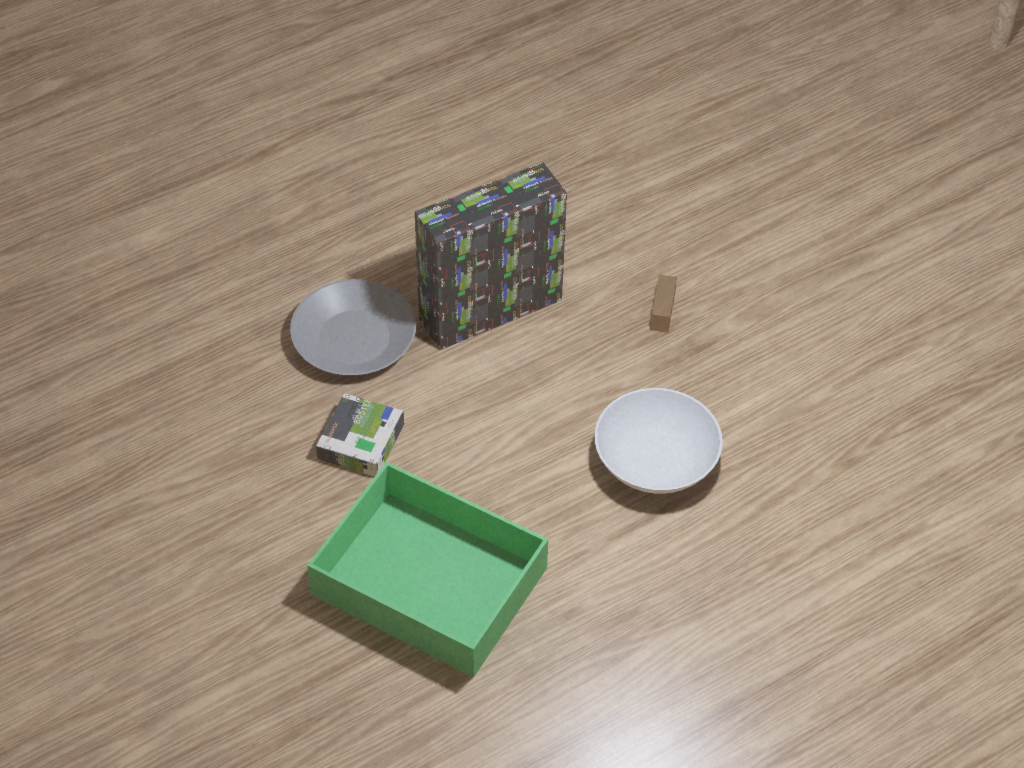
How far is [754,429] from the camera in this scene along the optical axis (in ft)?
7.771

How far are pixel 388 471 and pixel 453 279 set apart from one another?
0.833 ft

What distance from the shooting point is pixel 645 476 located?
231.8cm

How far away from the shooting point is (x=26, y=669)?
2.150 metres

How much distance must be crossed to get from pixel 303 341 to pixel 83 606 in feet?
1.440

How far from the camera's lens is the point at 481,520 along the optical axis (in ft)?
7.325

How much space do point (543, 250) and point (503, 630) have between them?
1.616 ft

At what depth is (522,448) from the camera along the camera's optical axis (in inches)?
92.40

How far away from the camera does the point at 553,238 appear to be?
7.846 ft

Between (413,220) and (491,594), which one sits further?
(413,220)

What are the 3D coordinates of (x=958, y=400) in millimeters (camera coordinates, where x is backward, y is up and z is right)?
(-2400, -20, 549)

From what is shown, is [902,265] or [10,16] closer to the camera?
[902,265]

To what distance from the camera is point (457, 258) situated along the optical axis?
7.630 ft

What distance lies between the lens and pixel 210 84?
273.8 cm

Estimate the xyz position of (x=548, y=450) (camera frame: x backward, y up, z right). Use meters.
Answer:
(-2.345, -0.080, 0.044)

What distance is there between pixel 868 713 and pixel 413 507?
57.0 centimetres

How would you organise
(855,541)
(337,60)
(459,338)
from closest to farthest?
1. (855,541)
2. (459,338)
3. (337,60)

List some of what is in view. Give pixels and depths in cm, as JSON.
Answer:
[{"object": "box", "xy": [490, 255], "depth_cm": 235.3}, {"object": "plate", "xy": [353, 327], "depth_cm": 245.7}]
